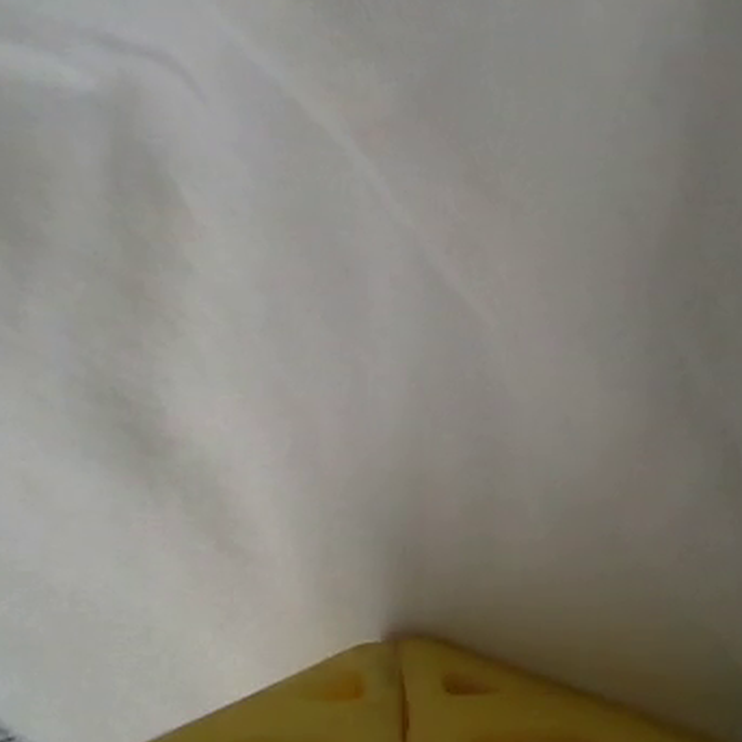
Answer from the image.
### Estimate how much forward motion is left before the fingertips come level with the cloth near [252, 260]. Round it.
Approximately 2 cm.

### Side of the cloth near [252, 260] with respect to the end effector: left or right?
Left.

### Would you say the end effector should go up or down, in its camera view, to point directly at the cloth near [252, 260]?
Up.

